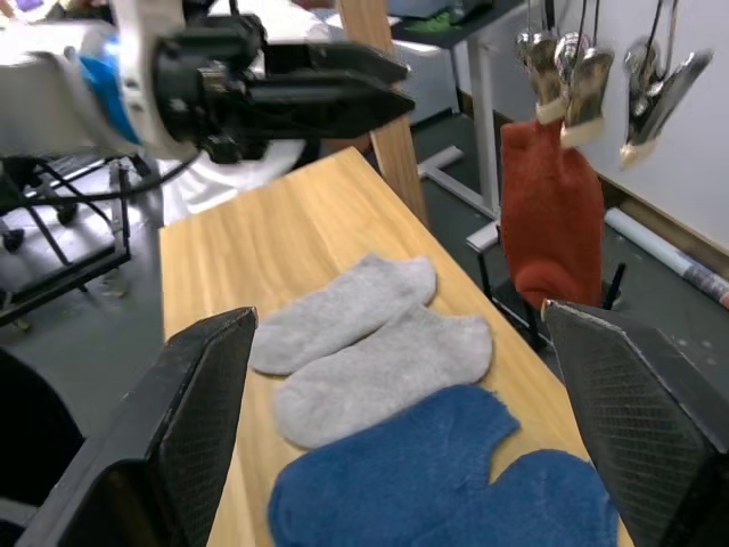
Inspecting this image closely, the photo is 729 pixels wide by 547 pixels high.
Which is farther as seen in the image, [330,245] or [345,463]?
[330,245]

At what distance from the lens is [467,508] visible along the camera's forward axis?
0.278 m

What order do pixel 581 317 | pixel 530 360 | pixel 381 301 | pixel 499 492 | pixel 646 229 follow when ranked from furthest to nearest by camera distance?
pixel 646 229, pixel 381 301, pixel 530 360, pixel 499 492, pixel 581 317

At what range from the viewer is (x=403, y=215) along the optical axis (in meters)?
0.512

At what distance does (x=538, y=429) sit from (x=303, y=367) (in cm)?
19.0

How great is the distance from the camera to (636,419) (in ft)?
0.232

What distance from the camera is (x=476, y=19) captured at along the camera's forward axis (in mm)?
999

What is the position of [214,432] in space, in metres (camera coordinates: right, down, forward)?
(-0.026, 0.028, 0.077)

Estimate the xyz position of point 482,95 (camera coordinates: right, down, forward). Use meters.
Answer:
(0.311, -0.460, 1.160)

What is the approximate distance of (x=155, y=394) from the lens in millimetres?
66

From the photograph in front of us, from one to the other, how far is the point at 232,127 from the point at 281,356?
0.249 m

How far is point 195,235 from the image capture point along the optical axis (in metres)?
0.601

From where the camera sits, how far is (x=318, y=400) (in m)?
0.356

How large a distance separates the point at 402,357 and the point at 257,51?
251 millimetres

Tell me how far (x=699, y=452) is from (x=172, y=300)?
51.7 centimetres

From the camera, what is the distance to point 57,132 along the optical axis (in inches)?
7.99

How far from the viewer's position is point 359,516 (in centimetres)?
28.9

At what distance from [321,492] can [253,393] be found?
0.115 metres

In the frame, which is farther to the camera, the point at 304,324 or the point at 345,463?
the point at 304,324

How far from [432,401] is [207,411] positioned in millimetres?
280

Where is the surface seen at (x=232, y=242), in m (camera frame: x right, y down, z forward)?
(-0.167, -0.036, 0.569)

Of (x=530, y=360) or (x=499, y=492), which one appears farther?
(x=530, y=360)

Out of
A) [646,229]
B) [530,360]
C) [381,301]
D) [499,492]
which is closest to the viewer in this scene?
[499,492]
